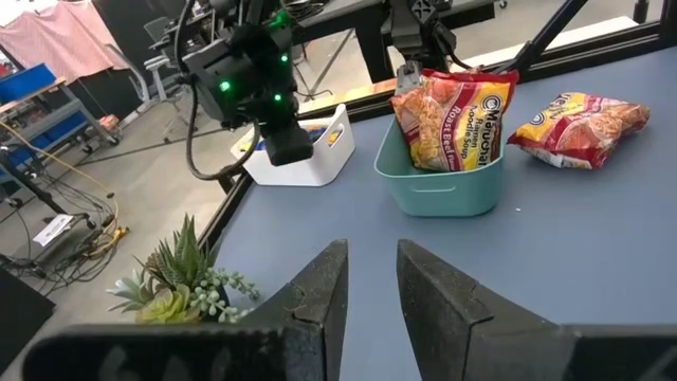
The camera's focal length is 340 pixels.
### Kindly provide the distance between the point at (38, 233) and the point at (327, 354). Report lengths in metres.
About 3.768 meters

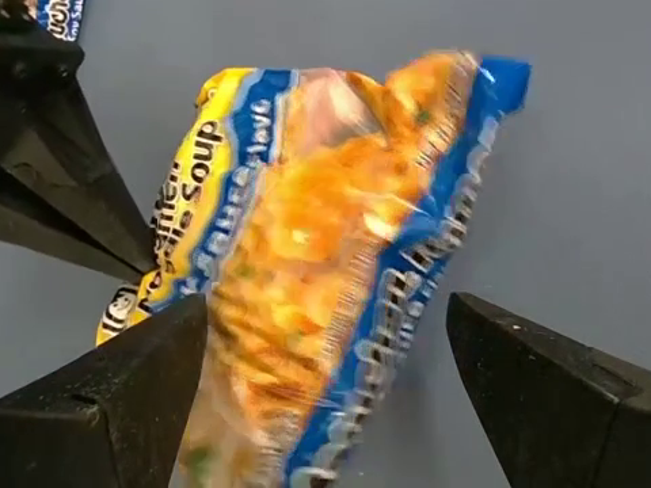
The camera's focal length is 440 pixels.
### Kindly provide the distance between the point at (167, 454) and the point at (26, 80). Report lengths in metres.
About 0.105 meters

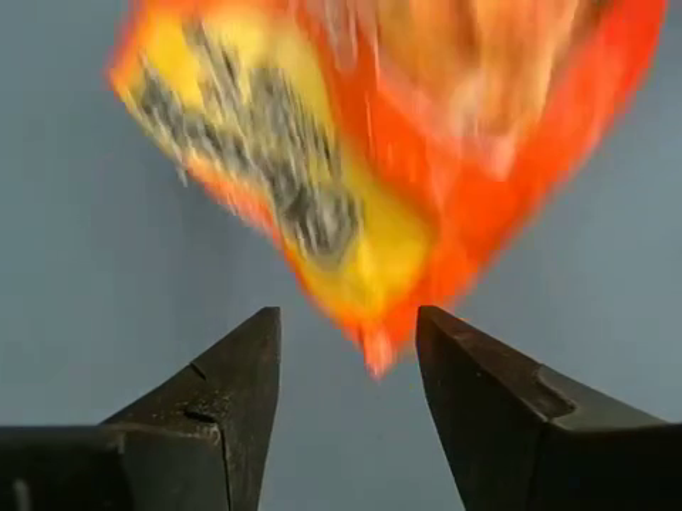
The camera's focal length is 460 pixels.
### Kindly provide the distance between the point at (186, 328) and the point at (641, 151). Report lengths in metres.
About 0.192 meters

